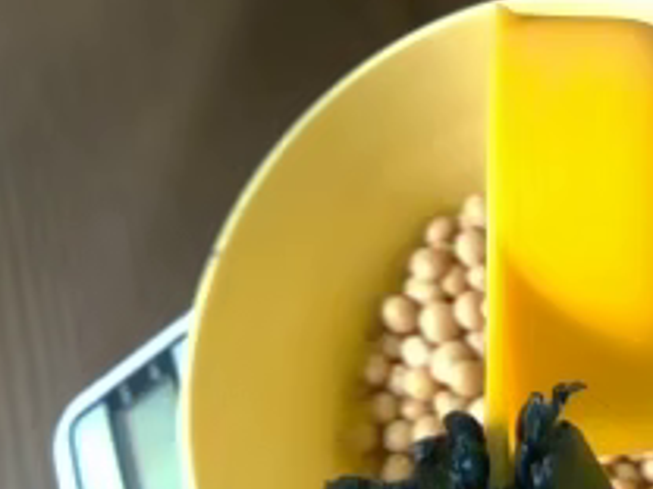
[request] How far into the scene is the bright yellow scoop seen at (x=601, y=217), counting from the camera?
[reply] about 0.124m
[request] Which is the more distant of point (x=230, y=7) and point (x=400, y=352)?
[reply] point (x=230, y=7)
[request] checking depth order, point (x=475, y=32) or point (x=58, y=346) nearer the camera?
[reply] point (x=475, y=32)
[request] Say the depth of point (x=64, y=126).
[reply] about 0.358m
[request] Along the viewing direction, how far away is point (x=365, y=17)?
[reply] about 0.309m
